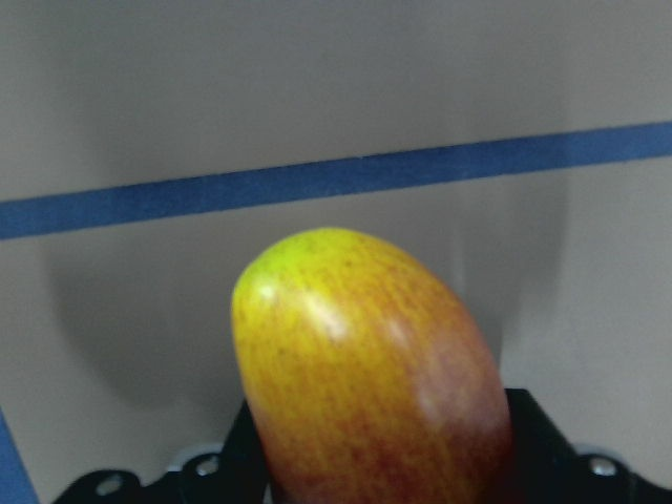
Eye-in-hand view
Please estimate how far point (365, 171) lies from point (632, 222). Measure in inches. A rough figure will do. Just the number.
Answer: 4
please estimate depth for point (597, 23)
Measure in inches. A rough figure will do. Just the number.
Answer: 5
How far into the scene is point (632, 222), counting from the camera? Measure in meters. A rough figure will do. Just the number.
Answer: 0.16
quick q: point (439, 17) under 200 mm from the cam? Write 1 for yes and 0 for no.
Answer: 1
